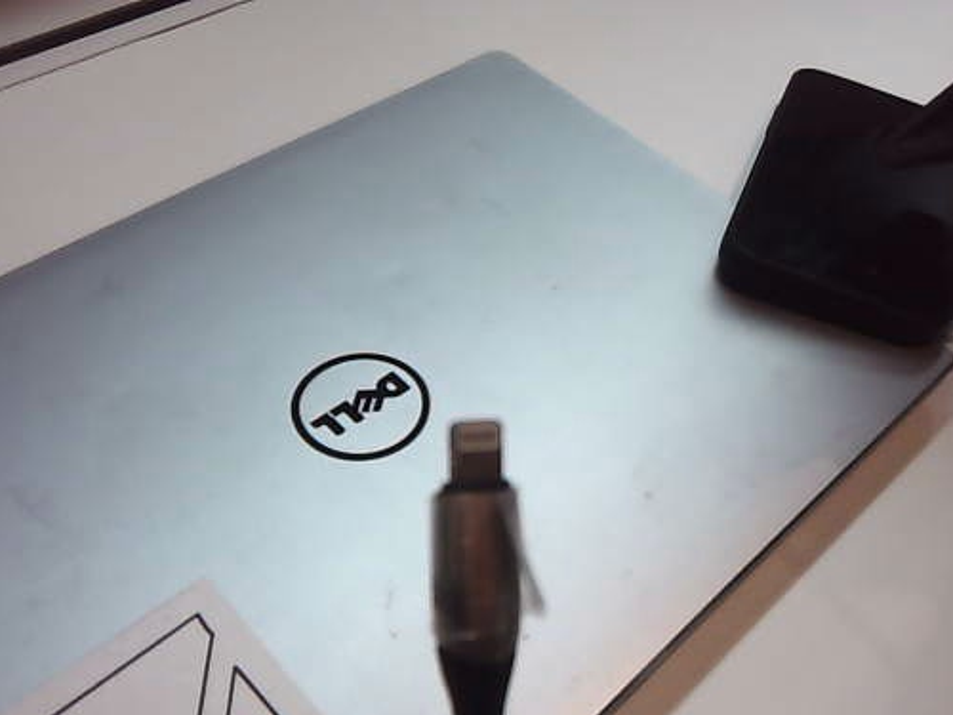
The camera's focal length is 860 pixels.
If the photo is rotated 180 degrees, on which side of the Dell logo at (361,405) does the silver laptop appear, right or left?
right

If the image is split into two equal columns numbered 0 and 1 from the left, which holds the silver laptop, column 1 or column 0?
column 0

